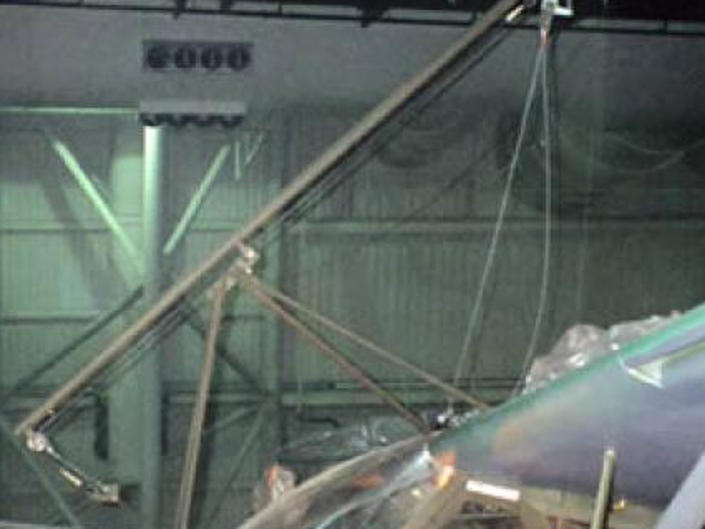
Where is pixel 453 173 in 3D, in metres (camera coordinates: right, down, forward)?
(1.05, -0.97, 12.59)

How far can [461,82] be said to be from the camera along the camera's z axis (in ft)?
38.1

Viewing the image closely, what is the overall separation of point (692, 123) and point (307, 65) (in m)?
4.15

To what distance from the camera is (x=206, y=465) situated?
12.4m

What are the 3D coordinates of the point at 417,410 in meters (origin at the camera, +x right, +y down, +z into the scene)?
(0.66, 1.53, 12.40)

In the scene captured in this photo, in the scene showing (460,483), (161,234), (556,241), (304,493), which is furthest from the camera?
(556,241)

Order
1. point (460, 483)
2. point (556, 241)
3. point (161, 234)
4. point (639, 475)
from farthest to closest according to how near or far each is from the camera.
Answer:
point (556, 241), point (161, 234), point (460, 483), point (639, 475)

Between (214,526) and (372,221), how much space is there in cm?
368

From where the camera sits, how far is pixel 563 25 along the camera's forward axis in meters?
10.9

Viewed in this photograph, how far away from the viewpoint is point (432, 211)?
12645 millimetres

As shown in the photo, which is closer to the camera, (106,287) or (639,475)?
(639,475)

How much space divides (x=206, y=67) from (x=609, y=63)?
158 inches

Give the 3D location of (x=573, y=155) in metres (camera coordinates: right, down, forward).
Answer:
(2.28, -1.15, 12.57)

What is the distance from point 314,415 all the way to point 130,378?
2.13 metres

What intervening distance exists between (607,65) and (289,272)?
12.4 ft

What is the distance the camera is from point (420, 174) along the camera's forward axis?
1254 centimetres

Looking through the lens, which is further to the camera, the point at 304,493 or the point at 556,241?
the point at 556,241

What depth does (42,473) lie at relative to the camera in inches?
440

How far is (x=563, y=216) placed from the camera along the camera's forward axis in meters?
12.9

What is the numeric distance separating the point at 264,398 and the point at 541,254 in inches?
134

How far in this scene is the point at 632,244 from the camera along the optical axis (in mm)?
13315

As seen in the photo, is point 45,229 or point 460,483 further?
point 45,229

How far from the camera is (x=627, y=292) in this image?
13341 mm
